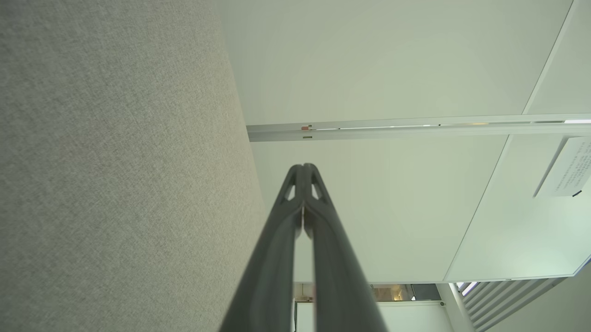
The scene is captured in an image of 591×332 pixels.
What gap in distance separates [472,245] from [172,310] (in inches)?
54.01

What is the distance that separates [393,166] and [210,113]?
77.1cm

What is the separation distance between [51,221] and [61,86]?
3.18 inches

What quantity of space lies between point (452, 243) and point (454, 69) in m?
0.886

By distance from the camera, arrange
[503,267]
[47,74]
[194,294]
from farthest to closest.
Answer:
[503,267] → [194,294] → [47,74]

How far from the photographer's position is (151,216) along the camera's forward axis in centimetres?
20.0

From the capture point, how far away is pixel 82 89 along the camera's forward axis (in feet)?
0.459

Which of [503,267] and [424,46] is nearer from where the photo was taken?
[424,46]

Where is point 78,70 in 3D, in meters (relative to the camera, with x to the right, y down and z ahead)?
(-0.139, -0.057, 0.137)

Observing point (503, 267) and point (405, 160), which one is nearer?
point (405, 160)

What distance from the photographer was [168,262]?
0.727 ft

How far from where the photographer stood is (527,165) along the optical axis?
0.832 metres

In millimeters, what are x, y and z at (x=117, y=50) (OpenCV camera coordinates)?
(-135, -82, 165)

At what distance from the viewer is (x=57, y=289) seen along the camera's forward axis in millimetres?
129

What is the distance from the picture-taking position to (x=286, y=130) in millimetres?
830

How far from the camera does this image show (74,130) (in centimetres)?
13.6

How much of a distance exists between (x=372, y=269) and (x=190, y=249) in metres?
1.299

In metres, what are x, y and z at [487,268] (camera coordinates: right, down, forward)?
(1.061, 0.609, 1.187)

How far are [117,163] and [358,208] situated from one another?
0.982 meters

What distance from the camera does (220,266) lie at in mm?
326

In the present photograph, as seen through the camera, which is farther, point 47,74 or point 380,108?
point 380,108

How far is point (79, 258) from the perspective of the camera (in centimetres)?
14.1

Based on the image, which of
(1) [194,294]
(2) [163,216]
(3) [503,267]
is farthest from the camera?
(3) [503,267]
